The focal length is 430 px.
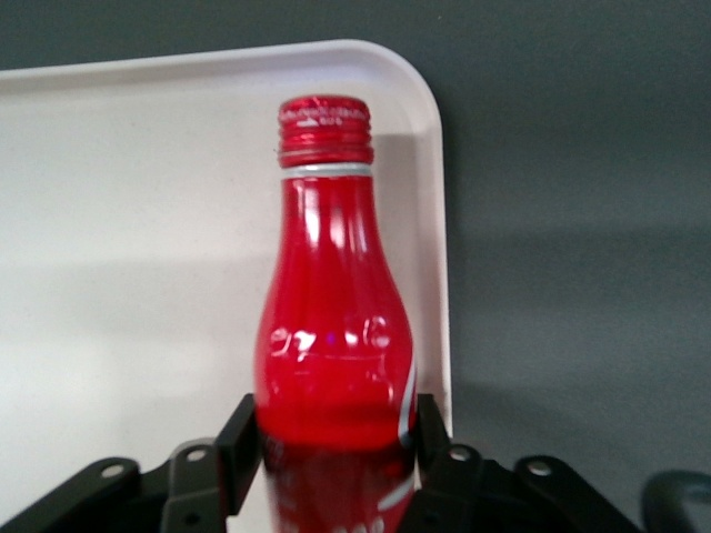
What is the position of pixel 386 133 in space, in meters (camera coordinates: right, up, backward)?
(0.010, 0.052, -0.167)

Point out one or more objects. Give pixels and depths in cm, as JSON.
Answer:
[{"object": "coke bottle", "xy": [334, 333], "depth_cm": 11.4}]

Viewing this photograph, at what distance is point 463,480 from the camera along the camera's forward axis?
9.4 centimetres

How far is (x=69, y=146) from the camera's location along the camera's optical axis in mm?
176

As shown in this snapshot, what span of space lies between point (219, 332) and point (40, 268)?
0.083m

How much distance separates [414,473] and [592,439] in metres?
0.087

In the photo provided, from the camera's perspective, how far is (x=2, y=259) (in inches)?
7.19

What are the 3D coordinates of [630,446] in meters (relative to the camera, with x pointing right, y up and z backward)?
(0.110, -0.074, -0.173)

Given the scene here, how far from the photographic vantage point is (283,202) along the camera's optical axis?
0.124 meters

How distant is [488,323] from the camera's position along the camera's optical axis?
0.172 m

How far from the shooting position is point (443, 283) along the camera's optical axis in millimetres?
167

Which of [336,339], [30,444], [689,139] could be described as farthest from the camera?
[30,444]

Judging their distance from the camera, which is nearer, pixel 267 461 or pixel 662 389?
pixel 267 461

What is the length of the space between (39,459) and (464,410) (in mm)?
190

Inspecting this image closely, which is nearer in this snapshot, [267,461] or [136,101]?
[267,461]

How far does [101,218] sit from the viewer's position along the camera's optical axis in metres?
0.178

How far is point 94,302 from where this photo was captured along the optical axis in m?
0.182

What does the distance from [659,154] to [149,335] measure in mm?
217
